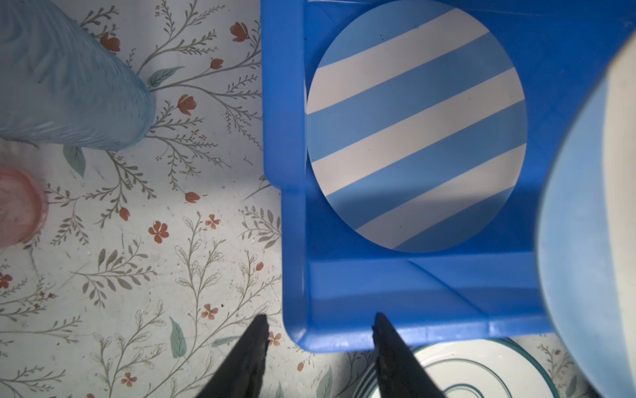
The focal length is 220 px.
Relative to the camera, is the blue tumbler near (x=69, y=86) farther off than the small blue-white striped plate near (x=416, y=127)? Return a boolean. false
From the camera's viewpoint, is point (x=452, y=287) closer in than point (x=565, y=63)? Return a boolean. true
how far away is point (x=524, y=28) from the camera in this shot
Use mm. 214 millimeters
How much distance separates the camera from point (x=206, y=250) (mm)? 199 millimeters
